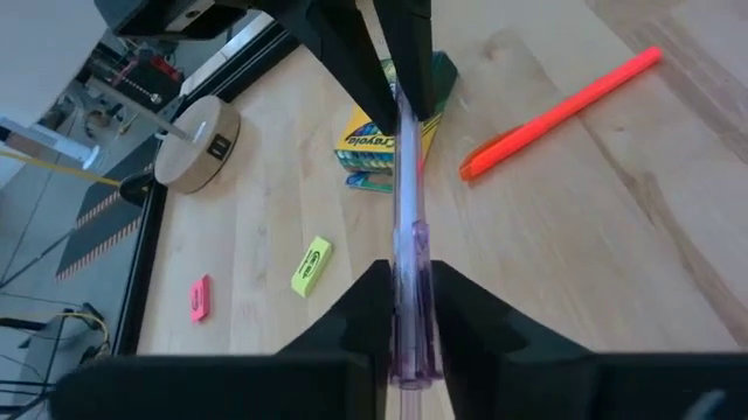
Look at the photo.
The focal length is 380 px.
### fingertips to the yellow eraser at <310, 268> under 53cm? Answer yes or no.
yes

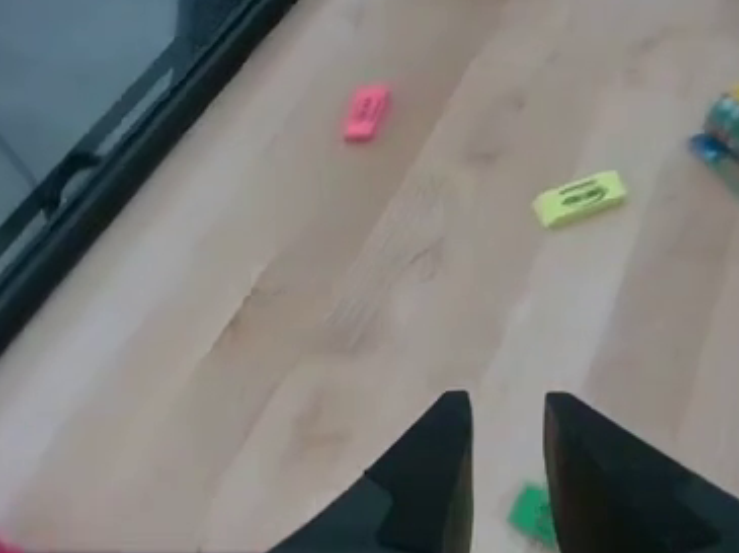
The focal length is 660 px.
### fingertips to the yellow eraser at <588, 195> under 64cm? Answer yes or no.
yes

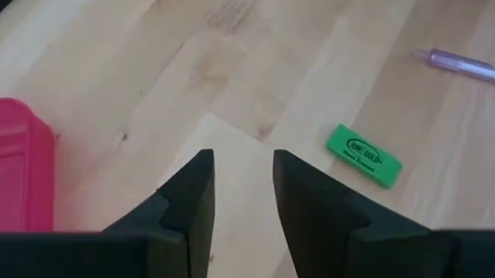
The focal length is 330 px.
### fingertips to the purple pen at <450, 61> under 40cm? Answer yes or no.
yes

